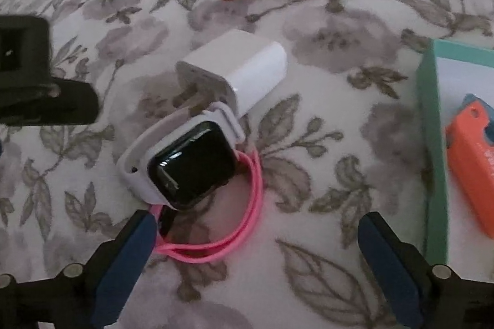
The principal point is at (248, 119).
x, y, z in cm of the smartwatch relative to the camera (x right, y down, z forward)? (-2.8, 0.9, 11.1)
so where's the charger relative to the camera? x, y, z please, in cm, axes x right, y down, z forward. (-0.8, -2.9, 12.3)
